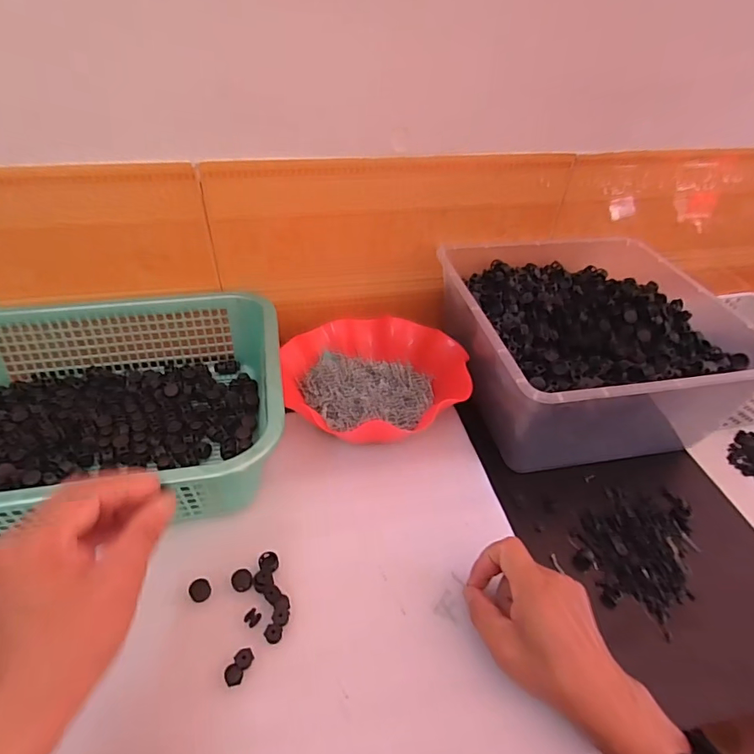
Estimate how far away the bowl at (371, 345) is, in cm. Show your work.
Edge pixels: (281, 379), (471, 379)
Real size ≈ 22.6 cm
Size in the image = 471 - 281 = 190 px
Focal length ≈ 480 px
Distance from the camera = focal length · real size / size in the image = 480 · 22.6 / 190 = 57.1 cm
